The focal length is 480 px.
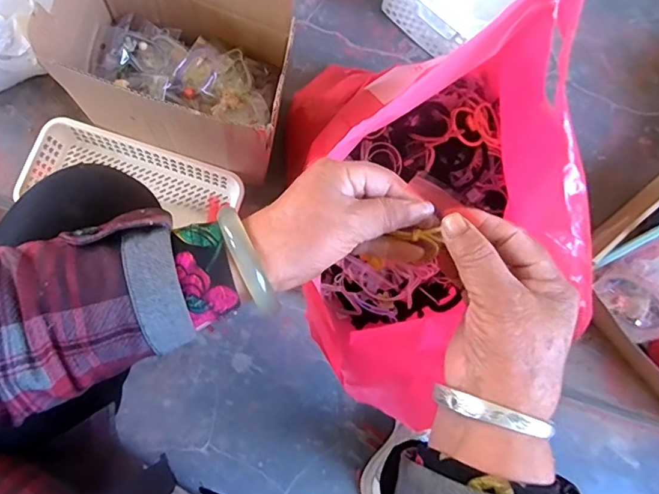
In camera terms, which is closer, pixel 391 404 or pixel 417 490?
pixel 417 490

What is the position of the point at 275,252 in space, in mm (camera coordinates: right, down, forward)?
(-34, 3, 281)

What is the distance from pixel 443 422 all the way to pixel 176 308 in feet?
0.56

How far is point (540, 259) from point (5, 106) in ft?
2.16

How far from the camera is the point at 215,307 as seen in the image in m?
0.29

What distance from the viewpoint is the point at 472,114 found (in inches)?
21.93

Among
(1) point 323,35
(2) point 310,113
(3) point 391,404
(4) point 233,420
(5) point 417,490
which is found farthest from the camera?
(4) point 233,420

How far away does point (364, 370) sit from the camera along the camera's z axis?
0.47 m

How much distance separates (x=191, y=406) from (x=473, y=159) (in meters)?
0.55

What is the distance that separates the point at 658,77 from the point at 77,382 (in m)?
0.85

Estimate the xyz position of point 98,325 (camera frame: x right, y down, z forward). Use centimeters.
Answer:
(-13.7, 4.6, 26.4)

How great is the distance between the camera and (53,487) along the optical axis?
9.98 inches

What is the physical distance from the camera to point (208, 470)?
741 millimetres

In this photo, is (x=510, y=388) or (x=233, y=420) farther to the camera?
(x=233, y=420)

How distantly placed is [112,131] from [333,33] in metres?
0.34

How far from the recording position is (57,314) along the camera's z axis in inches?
10.12

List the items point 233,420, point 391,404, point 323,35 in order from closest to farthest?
point 391,404 → point 323,35 → point 233,420

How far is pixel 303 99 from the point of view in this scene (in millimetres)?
620

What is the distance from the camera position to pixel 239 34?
51.8 cm

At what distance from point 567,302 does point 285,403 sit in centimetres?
57.1

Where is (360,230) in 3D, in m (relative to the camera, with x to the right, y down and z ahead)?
(0.015, -0.010, 0.291)

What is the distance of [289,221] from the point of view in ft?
0.92

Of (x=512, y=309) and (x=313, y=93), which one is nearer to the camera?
(x=512, y=309)
